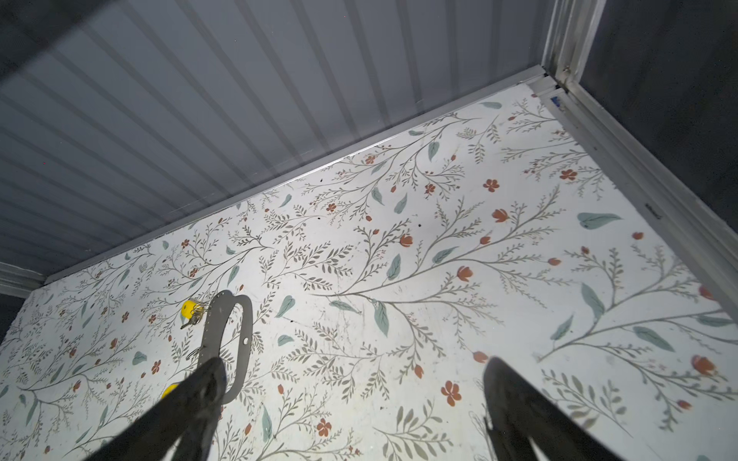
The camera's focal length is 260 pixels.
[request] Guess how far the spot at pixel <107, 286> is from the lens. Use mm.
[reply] 513
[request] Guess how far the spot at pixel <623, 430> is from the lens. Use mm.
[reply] 184
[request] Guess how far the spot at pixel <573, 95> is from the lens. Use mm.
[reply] 349
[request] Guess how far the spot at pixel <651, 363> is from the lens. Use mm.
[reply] 194
